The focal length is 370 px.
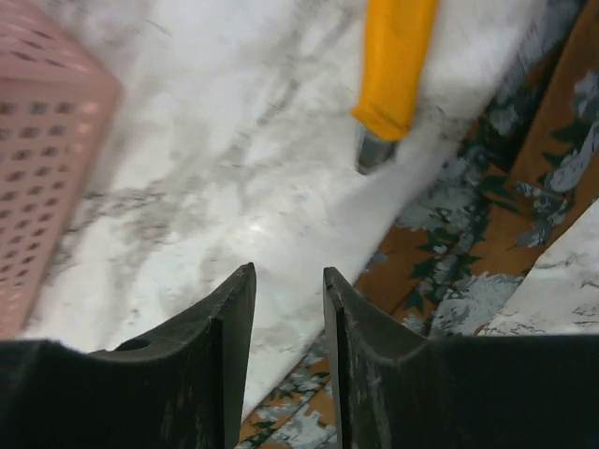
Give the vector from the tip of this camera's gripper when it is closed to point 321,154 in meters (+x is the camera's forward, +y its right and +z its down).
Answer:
(0.048, 0.016, -0.058)

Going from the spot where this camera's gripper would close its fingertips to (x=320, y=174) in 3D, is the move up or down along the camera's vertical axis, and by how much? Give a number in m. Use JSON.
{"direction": "up", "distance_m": 0.048}

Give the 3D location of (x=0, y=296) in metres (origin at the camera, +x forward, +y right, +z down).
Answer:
(0.269, -0.224, 0.052)

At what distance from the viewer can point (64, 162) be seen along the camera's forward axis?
224 millimetres

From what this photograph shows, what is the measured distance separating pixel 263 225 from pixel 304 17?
0.374ft

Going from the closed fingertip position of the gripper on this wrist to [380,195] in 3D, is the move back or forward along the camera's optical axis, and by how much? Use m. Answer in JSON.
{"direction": "forward", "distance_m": 0.043}

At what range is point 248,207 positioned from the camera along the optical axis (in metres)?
0.221

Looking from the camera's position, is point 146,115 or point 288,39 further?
point 146,115

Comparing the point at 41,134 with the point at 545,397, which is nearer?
the point at 545,397

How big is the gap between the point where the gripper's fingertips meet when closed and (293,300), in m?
0.084

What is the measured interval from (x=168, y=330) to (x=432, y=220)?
14.4 centimetres

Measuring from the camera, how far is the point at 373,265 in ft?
0.669

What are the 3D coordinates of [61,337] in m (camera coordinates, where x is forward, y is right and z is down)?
(0.321, -0.214, 0.098)

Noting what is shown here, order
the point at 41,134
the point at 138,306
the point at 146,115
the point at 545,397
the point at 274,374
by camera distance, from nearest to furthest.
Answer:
the point at 545,397
the point at 41,134
the point at 146,115
the point at 274,374
the point at 138,306

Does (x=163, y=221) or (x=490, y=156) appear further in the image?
(x=163, y=221)

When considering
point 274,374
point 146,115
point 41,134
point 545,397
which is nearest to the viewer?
point 545,397

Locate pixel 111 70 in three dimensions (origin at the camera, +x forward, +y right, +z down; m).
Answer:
(0.228, -0.119, -0.098)

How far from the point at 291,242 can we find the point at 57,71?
15.0 cm

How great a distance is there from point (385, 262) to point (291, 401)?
0.406 feet

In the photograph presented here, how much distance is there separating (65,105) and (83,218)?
104 mm

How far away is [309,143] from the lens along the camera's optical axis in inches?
7.79

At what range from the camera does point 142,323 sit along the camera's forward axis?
0.280m

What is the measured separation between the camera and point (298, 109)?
19.5 cm

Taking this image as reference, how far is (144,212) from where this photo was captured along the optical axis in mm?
250

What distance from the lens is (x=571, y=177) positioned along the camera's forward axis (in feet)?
0.525

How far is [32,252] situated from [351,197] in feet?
0.762

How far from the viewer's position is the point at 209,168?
22.4 cm
